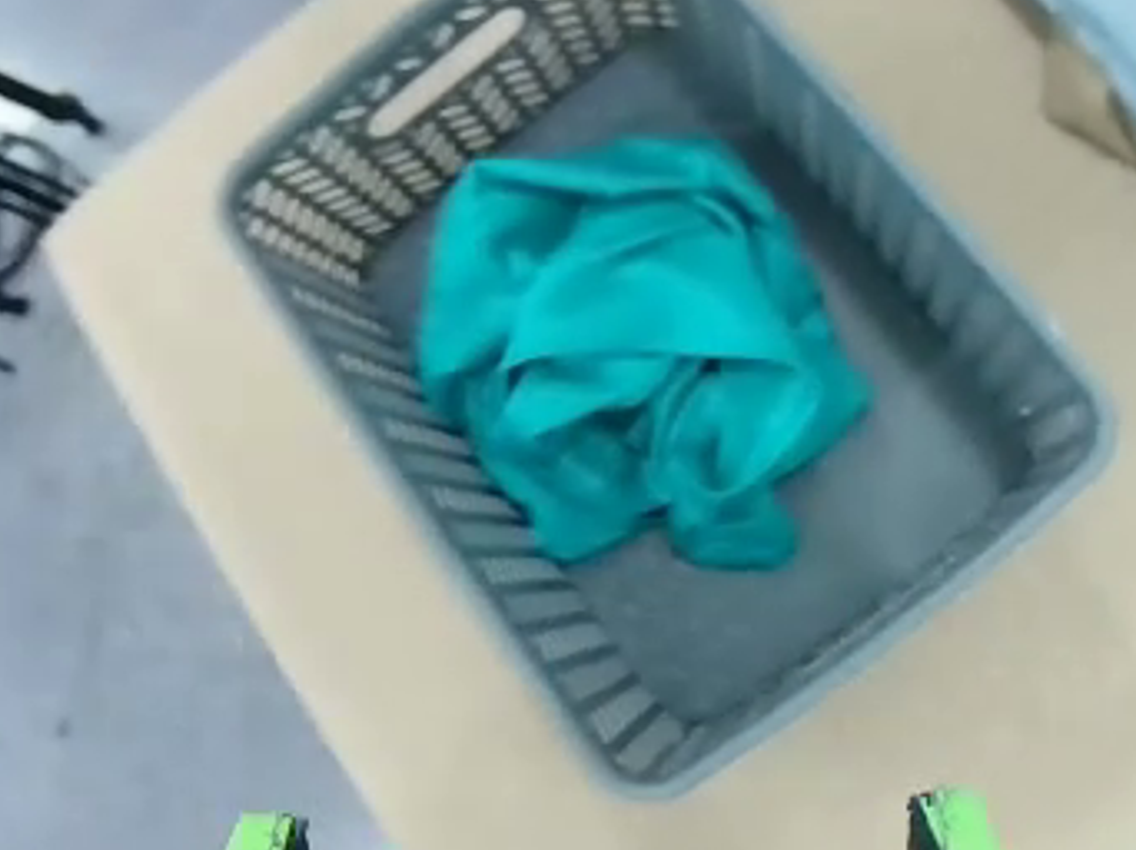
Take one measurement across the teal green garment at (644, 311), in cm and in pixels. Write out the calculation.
Real size ≈ 16.6 cm
Edge pixels: (644, 141), (644, 526)
Size in pixels = 526 - 141 = 385 px
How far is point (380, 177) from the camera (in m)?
0.53
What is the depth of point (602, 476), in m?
0.50
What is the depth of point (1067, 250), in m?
0.52
